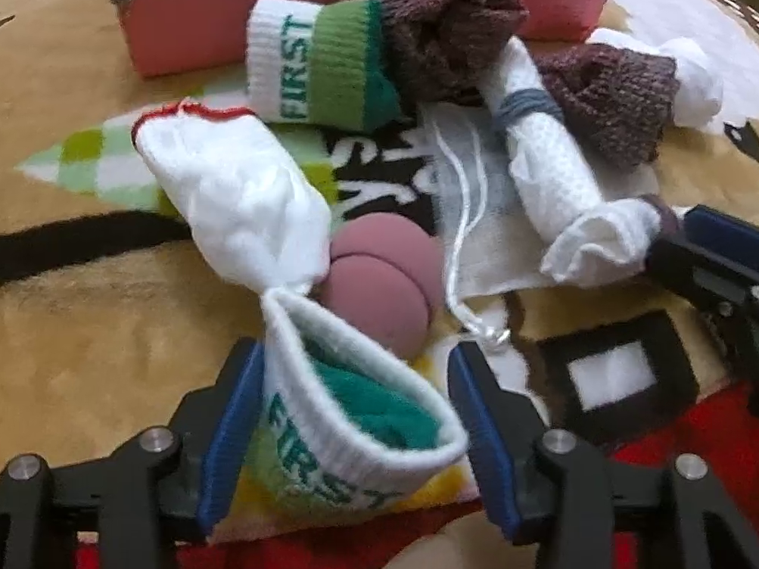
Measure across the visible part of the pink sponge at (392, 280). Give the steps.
Physical span ~ 3.8 cm
Endpoints: (332, 241), (436, 309)
Span in pixels = sqrt((436 - 332)**2 + (309 - 241)**2) = 124 px
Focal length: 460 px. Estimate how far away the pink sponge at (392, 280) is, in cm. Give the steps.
Depth = focal length * physical span / span in pixels = 460 * 3.8 / 124 = 14.1 cm
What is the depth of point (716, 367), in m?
0.149
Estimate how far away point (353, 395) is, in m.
0.098
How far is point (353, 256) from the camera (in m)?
0.134
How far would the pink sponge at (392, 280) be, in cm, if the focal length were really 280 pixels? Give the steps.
Depth = focal length * physical span / span in pixels = 280 * 3.8 / 124 = 8.6 cm
